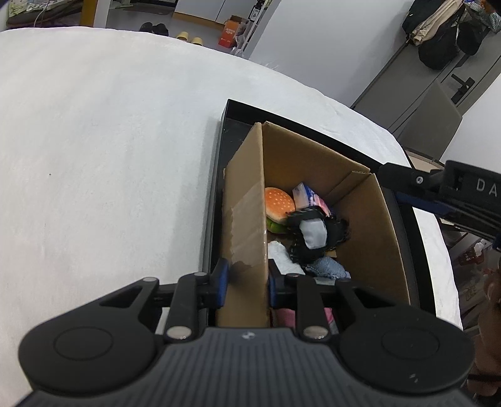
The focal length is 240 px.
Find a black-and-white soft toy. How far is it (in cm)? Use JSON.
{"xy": [313, 234], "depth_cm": 18.9}
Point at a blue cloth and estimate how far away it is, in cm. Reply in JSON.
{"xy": [327, 269], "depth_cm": 19.6}
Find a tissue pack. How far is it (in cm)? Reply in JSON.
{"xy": [305, 195], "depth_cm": 23.2}
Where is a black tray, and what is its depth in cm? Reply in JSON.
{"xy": [213, 200], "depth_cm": 22.1}
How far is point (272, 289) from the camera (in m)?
0.10
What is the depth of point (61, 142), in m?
0.20
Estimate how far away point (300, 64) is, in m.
1.28
